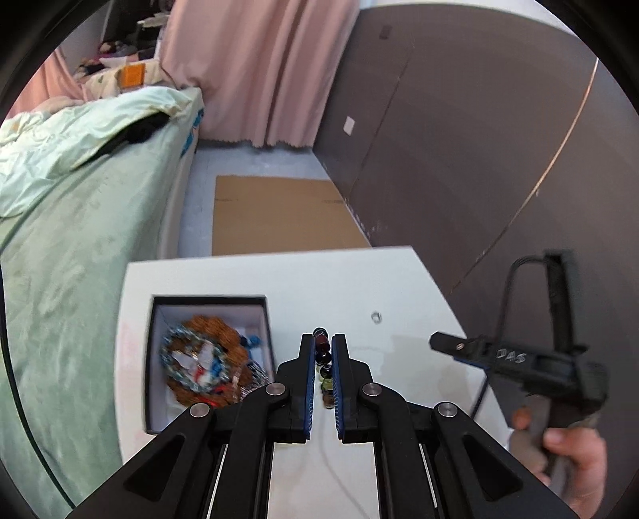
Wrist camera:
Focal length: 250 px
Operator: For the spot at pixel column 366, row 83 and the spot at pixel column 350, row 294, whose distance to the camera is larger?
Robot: spot at pixel column 366, row 83
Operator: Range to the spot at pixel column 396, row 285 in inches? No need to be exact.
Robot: 14
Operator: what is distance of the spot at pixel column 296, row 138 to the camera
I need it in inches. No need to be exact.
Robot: 57
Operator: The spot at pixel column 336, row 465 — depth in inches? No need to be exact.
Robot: 7
